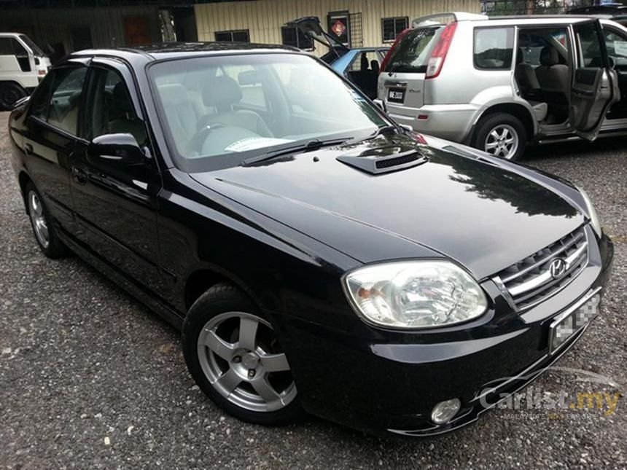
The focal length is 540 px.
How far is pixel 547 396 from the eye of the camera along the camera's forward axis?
99.0 inches

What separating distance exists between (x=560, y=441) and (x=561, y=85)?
576cm

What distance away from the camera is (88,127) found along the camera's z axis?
3.37 metres

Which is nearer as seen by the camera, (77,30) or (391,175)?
(391,175)

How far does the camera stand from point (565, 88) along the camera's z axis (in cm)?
671

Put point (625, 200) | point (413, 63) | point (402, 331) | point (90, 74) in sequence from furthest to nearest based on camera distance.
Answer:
point (413, 63), point (625, 200), point (90, 74), point (402, 331)

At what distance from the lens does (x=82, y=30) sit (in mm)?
20328

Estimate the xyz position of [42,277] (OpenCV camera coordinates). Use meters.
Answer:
(-2.06, 0.32, 4.13)

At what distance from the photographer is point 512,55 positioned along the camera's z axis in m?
6.31

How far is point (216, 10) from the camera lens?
19125mm

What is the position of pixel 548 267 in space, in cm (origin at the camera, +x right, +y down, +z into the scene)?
(92, 13, 214)

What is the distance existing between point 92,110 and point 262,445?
2.27m

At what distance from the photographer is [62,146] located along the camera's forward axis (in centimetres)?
357

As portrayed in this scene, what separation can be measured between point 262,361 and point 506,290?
1.02 m

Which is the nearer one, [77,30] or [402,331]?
[402,331]

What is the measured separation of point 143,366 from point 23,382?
0.61 m

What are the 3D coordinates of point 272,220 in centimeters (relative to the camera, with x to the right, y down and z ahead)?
(-16, -6, 217)

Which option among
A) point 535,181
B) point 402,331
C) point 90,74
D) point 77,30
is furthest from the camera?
point 77,30

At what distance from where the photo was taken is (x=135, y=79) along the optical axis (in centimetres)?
288

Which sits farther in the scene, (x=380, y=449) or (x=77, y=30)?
(x=77, y=30)

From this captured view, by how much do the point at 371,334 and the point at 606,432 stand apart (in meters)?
1.22

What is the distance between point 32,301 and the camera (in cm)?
376

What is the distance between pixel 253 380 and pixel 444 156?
158cm
